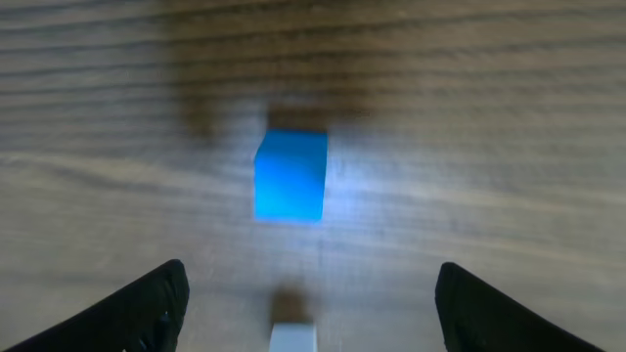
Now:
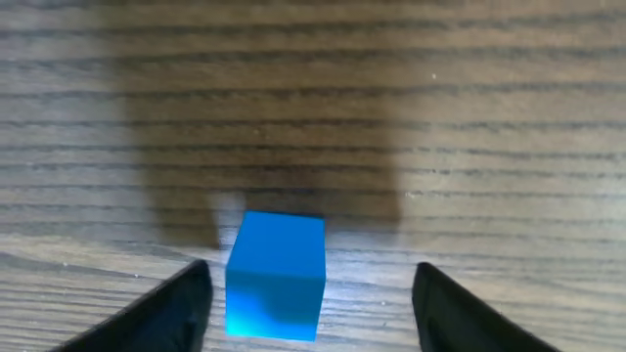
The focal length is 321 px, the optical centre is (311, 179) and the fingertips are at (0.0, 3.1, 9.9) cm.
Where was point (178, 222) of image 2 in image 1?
[214, 141]
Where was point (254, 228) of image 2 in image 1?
[275, 137]
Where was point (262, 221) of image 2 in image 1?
[280, 134]
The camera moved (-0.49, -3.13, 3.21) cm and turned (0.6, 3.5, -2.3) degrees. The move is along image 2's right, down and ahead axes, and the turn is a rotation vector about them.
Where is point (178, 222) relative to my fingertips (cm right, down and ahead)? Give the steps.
Same point in image 1: (214, 141)
Lens distortion: small
Without the rotation = (214, 141) rotated by (-0.6, -3.5, 2.3) degrees = (194, 139)
Shift in y = 139 - 222 = -83 px
Pixels from centre = 139 - 179 = -40 px
Depth = (focal length * move down - pixels from centre * move ahead) / shift = (321 * (-3.13) - (-40) * 3.21) / (-83) = (-1004.73 - (-128.4)) / (-83) = -876.33 / (-83) = 10.6 cm
Right of the camera = (x - centre x) * depth / focal length = (178 - 311) * 10.6 / 321 = -4.4 cm
Down from the camera = (y - centre y) * depth / focal length = (222 - 179) * 10.6 / 321 = 1.4 cm
Offset = (right, down, depth) - fingertips = (-4.4, 1.4, 10.6) - (0.0, 3.1, 9.9) = (-4.4, -1.7, 0.7) cm
Is that point where the fingertips would close? maybe
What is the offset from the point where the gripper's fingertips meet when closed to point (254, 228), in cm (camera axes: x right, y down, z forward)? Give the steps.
Same point in image 1: (275, 137)
Lens distortion: small
Without the rotation = (275, 137) rotated by (-0.6, -3.5, 2.3) degrees = (257, 138)
Shift in y = 138 - 228 = -90 px
Pixels from centre = 138 - 179 = -41 px
Depth = (focal length * move down - pixels from centre * move ahead) / shift = (321 * (-3.13) - (-41) * 3.21) / (-90) = (-1004.73 - (-131.61)) / (-90) = -873.12 / (-90) = 9.7 cm
Right of the camera = (x - centre x) * depth / focal length = (254 - 311) * 9.7 / 321 = -1.7 cm
Down from the camera = (y - centre y) * depth / focal length = (228 - 179) * 9.7 / 321 = 1.5 cm
Offset = (right, down, depth) - fingertips = (-1.7, 1.5, 9.7) - (0.0, 3.1, 9.9) = (-1.7, -1.6, -0.2) cm
Is that point where the fingertips would close? maybe
